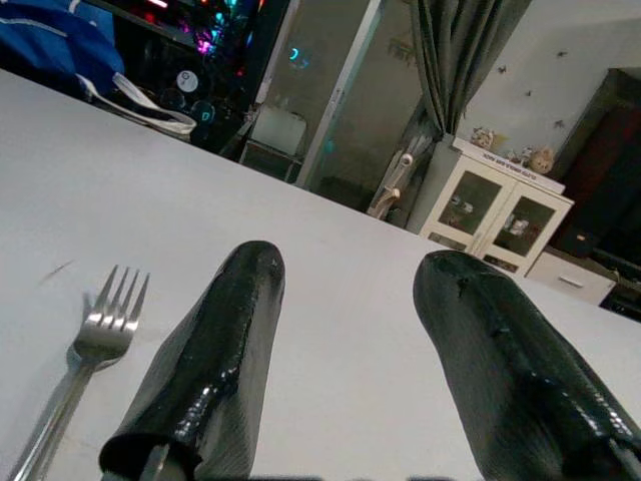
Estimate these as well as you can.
Out of point (258,247) and point (350,406), closest to the camera is point (258,247).
Point (489,335) sits 70 mm from the camera.
The segment joining point (258,247) and point (489,335) has a length of 53 mm.
In camera coordinates, point (116,249) has a depth of 293 mm.
